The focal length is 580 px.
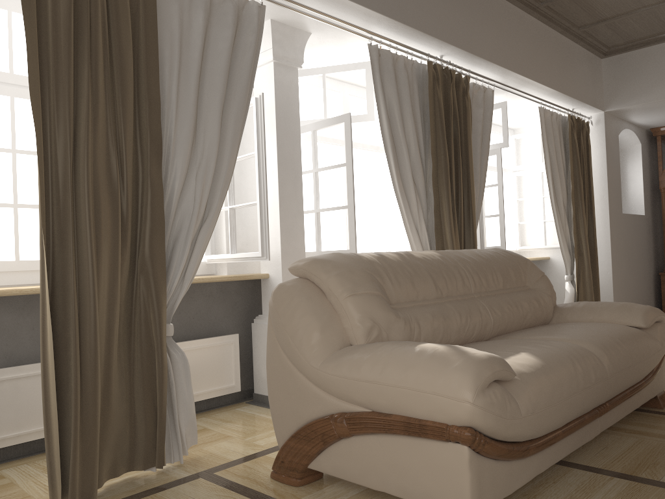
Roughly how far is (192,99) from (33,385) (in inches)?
59.8

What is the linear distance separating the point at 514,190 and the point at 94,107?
5.33 meters

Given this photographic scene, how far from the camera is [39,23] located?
2.15m

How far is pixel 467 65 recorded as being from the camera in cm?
438

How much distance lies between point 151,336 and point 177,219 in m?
0.55

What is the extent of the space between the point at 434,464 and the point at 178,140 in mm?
1731

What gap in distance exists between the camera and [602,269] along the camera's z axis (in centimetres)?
607

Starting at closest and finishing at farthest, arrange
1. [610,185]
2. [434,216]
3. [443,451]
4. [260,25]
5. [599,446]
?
[443,451], [599,446], [260,25], [434,216], [610,185]

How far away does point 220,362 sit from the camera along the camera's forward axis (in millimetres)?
3421

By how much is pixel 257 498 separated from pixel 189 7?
2141 millimetres

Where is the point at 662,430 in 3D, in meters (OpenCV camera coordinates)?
(1.56, 0.85, 2.72)

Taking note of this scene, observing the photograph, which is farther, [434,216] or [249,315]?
[434,216]

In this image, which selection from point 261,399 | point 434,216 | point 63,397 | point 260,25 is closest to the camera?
point 63,397

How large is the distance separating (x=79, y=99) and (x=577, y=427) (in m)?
2.29

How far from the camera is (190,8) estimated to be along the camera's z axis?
105 inches

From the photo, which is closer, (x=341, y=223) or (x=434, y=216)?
(x=434, y=216)

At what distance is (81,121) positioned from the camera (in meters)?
2.20

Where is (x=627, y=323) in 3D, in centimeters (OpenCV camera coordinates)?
(155, 39, 303)

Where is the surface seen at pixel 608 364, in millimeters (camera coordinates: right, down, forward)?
(1170, 489, 2445)

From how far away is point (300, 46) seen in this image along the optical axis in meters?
3.60

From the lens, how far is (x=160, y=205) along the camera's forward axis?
95.8 inches

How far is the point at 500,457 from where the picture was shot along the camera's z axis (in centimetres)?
180
